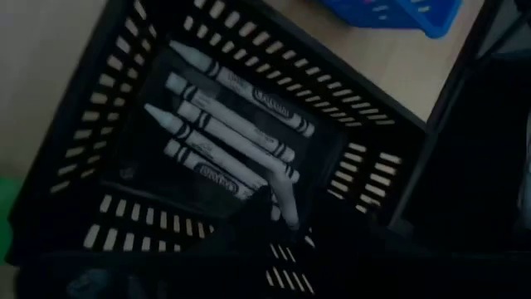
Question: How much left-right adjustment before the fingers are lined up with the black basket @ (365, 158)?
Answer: right: 50 mm

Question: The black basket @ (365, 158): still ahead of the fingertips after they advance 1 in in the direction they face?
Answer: yes

